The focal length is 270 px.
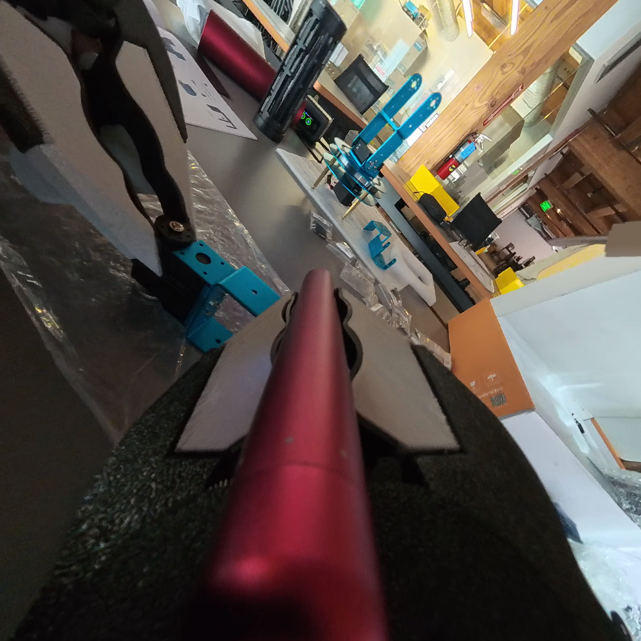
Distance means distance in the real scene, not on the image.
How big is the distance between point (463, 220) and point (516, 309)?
5.954 ft

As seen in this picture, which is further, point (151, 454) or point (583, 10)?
point (583, 10)

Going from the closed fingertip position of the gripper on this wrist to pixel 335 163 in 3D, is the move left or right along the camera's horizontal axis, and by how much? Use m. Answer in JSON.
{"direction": "right", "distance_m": 0.025}

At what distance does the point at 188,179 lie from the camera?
150 millimetres

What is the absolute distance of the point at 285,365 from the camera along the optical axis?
0.073 metres

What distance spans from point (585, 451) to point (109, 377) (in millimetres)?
609

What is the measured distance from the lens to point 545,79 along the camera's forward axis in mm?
3490

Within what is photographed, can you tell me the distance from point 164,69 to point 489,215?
7.877 feet

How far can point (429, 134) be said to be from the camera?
88.34 inches

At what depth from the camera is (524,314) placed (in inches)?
16.24

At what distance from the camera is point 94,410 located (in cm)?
12.3

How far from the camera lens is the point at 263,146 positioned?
0.426 metres

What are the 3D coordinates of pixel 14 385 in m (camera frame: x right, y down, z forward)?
(-0.126, 0.027, 0.111)

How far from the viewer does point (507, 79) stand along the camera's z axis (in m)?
1.914

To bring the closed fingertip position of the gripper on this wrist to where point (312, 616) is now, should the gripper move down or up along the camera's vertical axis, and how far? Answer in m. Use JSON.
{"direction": "down", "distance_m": 0.057}

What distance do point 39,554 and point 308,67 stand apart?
55.8cm

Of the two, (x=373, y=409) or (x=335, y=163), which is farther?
(x=335, y=163)

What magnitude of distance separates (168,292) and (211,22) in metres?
0.554

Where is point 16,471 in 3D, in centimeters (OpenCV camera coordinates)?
(-11.2, 5.6, 9.9)

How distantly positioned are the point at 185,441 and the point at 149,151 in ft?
0.488

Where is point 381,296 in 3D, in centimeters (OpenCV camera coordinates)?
(8.9, -3.6, 39.6)

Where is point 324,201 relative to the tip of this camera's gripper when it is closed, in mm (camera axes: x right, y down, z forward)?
(8, -187, 303)

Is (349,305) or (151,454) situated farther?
(349,305)

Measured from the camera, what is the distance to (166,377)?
15.0 centimetres

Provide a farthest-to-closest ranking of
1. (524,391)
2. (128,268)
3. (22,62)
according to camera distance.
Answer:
(524,391) > (128,268) > (22,62)

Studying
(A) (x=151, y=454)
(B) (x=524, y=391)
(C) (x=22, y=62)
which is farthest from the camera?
(B) (x=524, y=391)

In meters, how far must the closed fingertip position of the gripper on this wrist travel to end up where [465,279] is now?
1.317
